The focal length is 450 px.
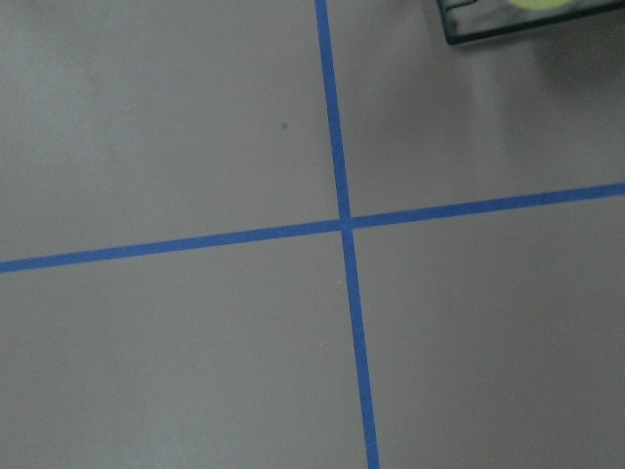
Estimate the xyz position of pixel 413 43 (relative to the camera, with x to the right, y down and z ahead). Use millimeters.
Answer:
(88, -168, 394)

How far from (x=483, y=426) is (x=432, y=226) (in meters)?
0.17

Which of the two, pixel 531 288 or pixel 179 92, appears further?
pixel 179 92

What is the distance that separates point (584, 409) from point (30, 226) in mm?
516

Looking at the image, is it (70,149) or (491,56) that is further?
(70,149)

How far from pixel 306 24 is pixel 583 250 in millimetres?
308

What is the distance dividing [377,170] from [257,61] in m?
0.15

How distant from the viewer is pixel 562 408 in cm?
37.7

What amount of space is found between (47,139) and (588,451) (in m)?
0.55

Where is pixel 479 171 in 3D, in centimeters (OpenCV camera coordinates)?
(14.2, -5.6, 38.8)

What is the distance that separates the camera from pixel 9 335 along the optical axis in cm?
42.3

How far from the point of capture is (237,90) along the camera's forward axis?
408mm

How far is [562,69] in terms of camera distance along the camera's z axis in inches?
15.08

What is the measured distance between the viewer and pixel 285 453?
0.40 metres

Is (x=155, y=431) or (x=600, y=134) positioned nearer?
(x=600, y=134)

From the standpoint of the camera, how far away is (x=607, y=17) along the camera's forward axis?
0.38 metres

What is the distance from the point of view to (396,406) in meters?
0.39

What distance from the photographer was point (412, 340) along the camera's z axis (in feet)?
1.28

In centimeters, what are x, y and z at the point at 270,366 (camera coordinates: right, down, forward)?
(-3.8, 11.5, 40.0)

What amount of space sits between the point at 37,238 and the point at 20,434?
184 millimetres

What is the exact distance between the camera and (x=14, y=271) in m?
0.42
